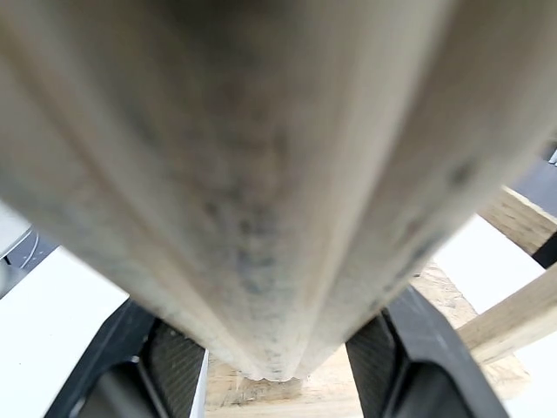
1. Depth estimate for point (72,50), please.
27 mm
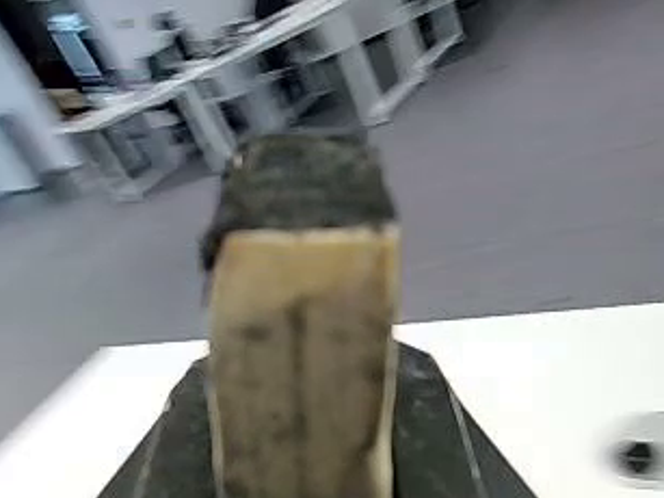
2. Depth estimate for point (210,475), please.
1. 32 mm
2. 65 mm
2. 65 mm
